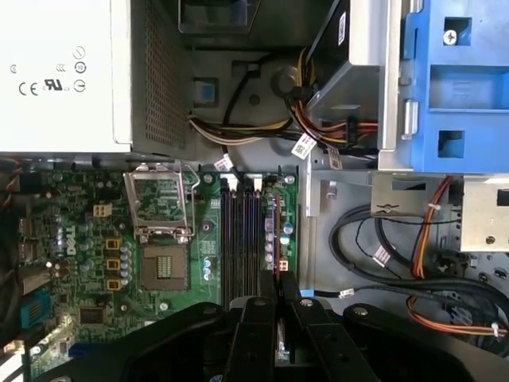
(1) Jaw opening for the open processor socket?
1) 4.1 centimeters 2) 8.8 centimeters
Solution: 1
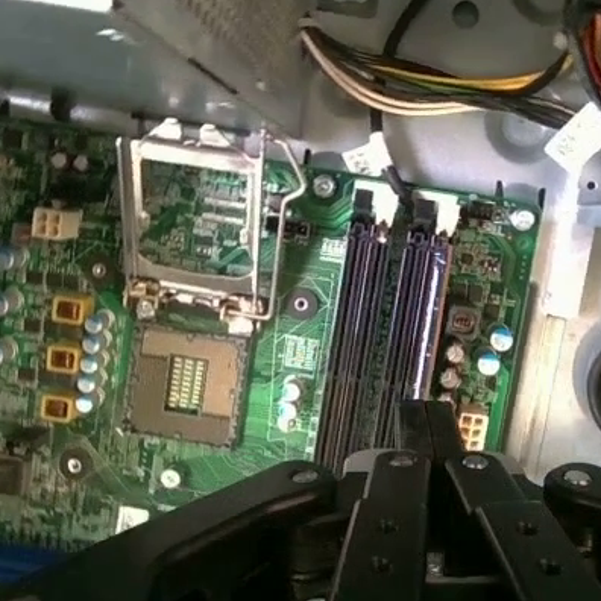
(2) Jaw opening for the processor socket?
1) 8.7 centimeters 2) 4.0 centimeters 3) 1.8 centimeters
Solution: 2
